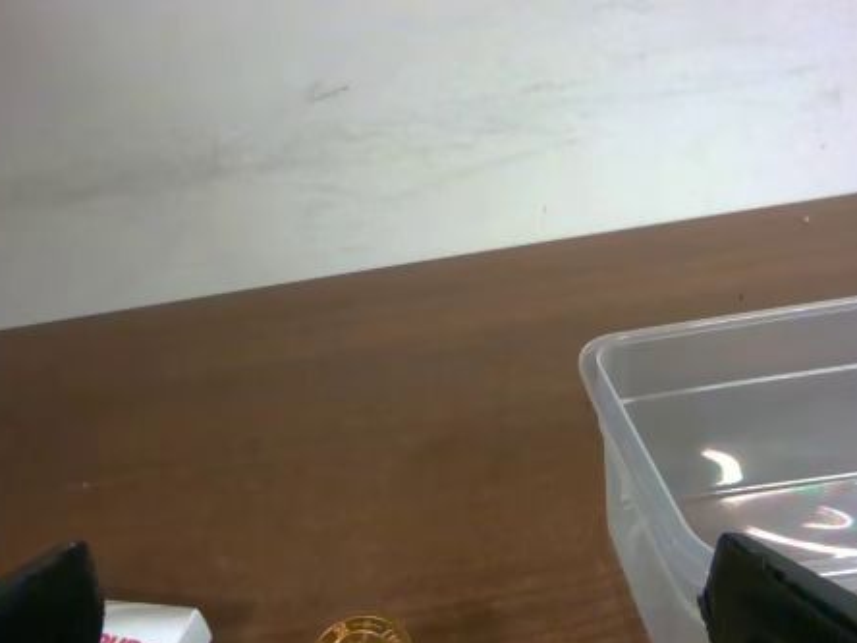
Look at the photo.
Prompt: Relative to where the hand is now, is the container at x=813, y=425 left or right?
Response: Right

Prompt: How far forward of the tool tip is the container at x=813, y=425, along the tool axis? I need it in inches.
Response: 7.1 in

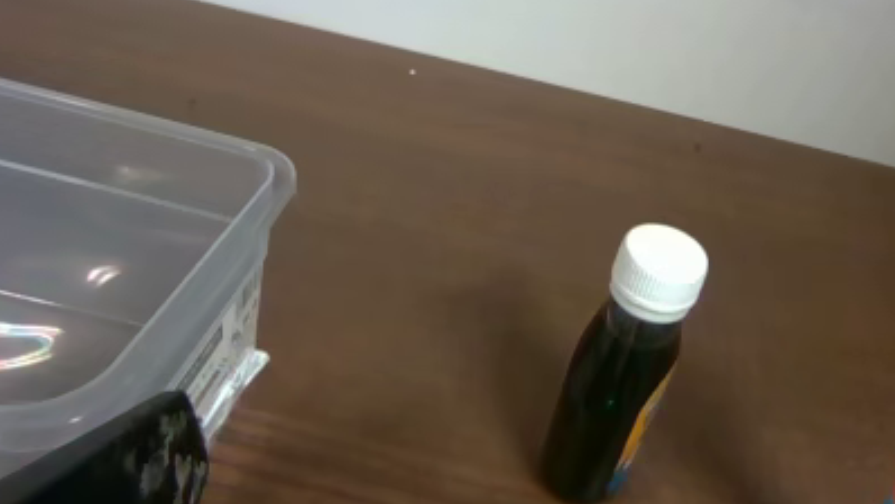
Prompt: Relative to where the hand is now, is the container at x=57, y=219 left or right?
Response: Left

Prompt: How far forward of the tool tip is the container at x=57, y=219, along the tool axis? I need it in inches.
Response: 7.2 in

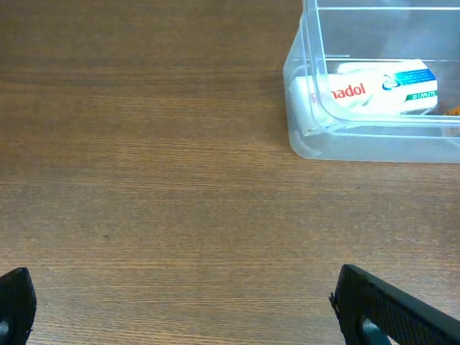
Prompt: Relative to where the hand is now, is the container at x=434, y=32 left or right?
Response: Right

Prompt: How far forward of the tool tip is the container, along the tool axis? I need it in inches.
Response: 11.0 in

